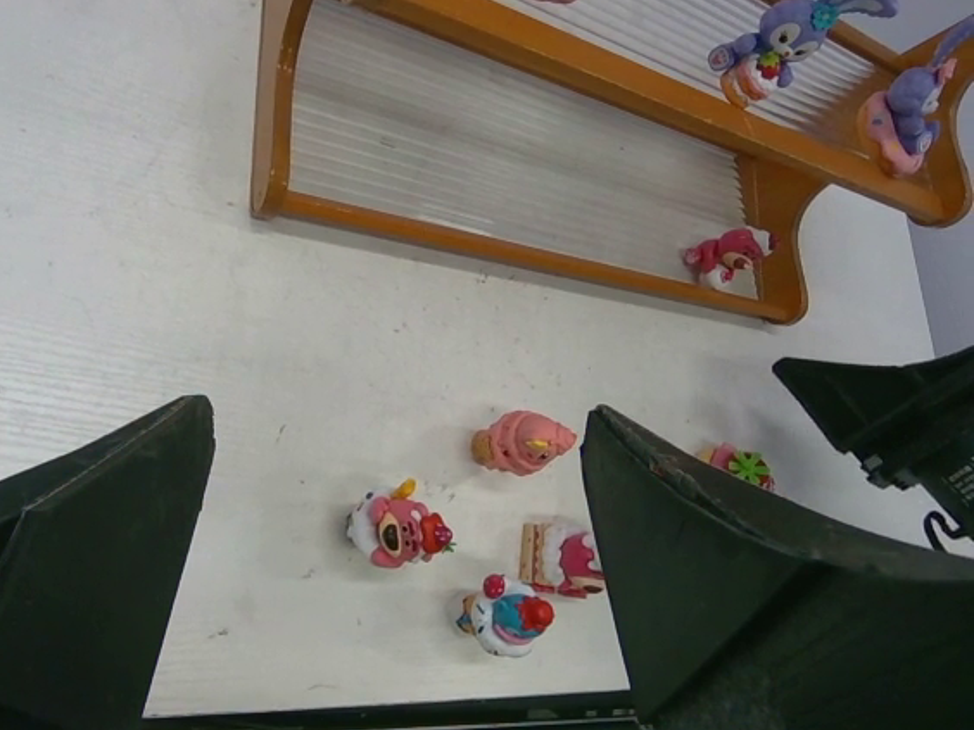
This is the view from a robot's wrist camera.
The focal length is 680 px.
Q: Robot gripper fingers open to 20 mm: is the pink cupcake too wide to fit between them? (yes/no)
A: Yes
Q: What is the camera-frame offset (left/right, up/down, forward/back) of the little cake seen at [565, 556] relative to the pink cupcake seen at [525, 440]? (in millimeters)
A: 29 mm to the right, then 74 mm down, then 29 mm forward
